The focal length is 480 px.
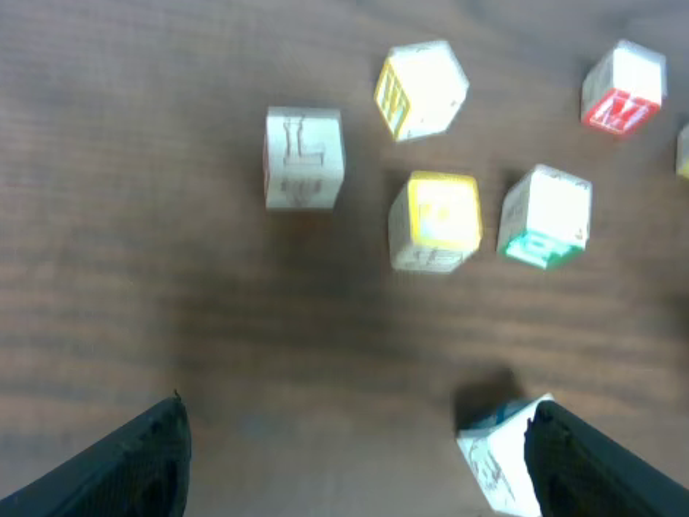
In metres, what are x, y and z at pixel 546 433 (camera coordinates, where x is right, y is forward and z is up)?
(0.038, 0.087, -0.033)

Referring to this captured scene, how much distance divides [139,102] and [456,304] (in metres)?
0.176

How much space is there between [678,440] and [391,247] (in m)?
0.161

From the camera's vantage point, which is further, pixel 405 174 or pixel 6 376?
pixel 405 174

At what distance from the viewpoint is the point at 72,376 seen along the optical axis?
178mm

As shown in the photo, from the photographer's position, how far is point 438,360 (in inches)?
8.09

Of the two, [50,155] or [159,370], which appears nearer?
[159,370]

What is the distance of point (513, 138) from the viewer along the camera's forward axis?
0.863 feet

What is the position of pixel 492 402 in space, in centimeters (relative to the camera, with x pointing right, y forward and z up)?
(6.4, 20.3, -6.2)

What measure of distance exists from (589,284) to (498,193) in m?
0.065

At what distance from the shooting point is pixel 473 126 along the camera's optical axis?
26.0 centimetres

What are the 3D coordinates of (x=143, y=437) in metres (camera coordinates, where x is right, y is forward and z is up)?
(-0.033, 0.078, -0.029)

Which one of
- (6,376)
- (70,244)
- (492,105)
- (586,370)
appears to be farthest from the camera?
(492,105)

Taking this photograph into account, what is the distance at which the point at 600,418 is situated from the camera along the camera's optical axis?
21.0 centimetres

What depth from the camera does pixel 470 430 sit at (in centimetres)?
19.1

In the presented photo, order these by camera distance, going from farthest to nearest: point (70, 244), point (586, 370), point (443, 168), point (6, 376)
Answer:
point (443, 168) → point (586, 370) → point (70, 244) → point (6, 376)

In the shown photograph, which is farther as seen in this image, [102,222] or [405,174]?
[405,174]

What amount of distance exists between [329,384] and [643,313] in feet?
0.545

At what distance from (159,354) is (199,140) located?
0.100 m

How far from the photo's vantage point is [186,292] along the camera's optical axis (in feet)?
0.645

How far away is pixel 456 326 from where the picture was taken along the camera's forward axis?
0.213 meters

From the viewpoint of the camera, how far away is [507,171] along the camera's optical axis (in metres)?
0.253

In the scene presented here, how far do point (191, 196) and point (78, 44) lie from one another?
9.8 cm
